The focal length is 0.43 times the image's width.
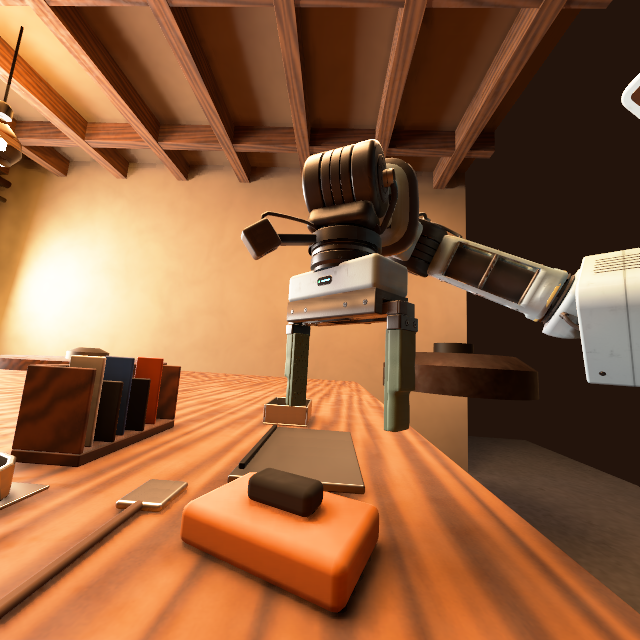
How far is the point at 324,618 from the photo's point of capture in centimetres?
16.9

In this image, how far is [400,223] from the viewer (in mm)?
339

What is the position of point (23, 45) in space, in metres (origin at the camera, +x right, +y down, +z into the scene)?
(-2.232, -2.067, 2.194)

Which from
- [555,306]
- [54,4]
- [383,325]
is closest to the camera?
[555,306]

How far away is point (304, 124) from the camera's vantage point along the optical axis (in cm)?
250.9

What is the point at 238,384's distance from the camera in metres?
1.513

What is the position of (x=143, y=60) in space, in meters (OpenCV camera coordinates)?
(-1.364, -2.006, 2.253)

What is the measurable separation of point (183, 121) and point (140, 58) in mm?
594

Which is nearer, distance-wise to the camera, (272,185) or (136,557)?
(136,557)

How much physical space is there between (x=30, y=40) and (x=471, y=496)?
3.720 metres

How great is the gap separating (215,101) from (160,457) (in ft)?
9.434

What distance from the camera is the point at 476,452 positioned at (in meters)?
3.606

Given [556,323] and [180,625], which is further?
[556,323]

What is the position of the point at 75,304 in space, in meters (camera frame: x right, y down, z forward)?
(-2.746, -0.174, 3.272)

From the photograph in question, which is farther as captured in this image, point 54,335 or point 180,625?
point 54,335

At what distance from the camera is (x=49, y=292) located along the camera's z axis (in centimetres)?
330.4

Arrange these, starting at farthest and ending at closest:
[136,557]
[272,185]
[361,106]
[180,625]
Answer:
[272,185] → [361,106] → [136,557] → [180,625]

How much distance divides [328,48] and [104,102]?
6.918 ft

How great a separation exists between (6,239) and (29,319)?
40.88 inches

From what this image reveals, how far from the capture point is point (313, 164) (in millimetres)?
268

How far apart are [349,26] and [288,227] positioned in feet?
5.670

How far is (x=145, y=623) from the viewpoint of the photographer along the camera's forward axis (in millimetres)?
159

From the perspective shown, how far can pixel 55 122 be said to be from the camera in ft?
8.716
